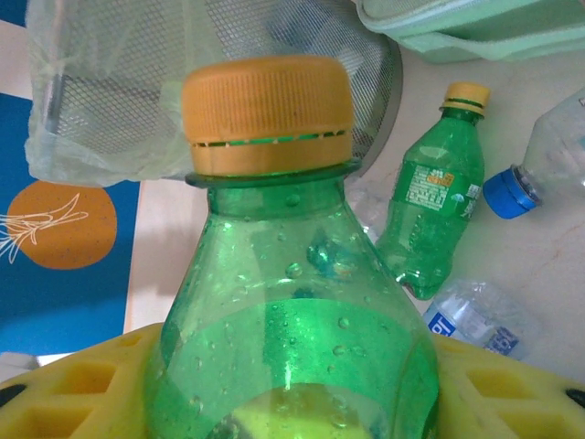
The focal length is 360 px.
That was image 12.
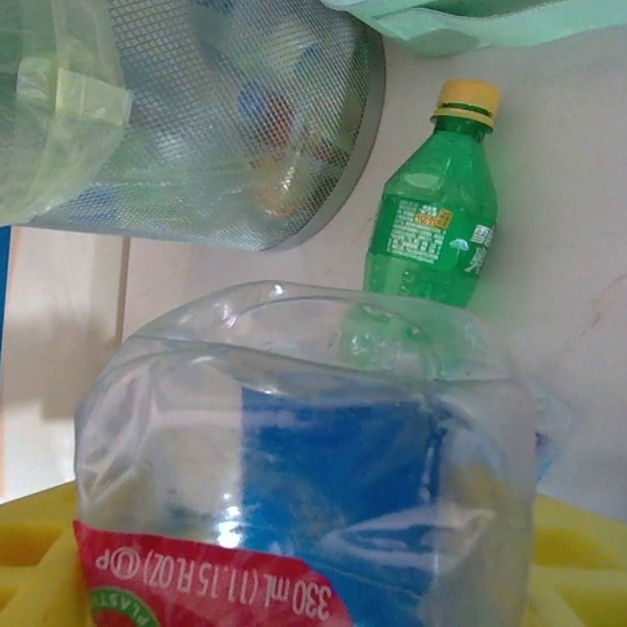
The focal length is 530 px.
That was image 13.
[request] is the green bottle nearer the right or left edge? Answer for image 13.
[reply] Right.
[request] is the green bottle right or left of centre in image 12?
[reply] Right.
